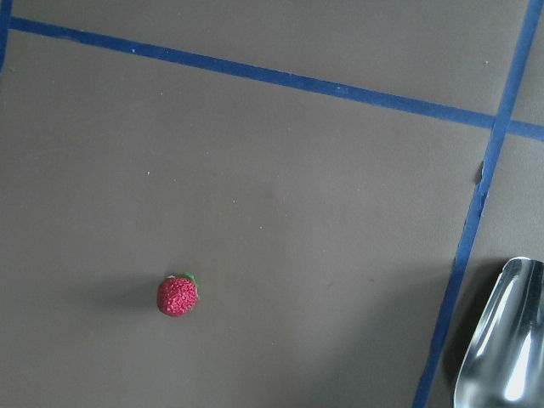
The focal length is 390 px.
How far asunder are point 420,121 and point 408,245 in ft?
0.308

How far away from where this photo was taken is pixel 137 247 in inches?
12.59

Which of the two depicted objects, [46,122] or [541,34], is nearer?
[541,34]

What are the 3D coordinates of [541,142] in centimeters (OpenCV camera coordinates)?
(19.6, -4.4, 28.6)

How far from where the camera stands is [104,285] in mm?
325

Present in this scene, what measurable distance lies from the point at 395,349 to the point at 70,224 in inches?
11.09

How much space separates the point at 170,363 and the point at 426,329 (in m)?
0.209

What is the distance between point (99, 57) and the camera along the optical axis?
308mm

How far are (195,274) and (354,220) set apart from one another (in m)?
0.133

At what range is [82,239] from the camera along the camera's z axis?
32.3 cm

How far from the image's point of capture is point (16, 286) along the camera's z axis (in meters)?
0.330

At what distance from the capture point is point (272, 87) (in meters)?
0.299

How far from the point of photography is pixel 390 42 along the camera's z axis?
28.8 cm

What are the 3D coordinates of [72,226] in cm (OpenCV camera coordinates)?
(-16.4, 2.0, 32.2)

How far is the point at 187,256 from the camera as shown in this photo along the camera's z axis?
31.7 centimetres

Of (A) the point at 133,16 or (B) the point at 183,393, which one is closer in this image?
(A) the point at 133,16

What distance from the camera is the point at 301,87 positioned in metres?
0.297

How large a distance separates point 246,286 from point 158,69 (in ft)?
0.604

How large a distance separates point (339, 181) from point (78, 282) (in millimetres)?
230

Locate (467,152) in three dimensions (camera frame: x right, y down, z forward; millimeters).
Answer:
(145, -37, 291)

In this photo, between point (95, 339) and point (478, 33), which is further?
point (95, 339)
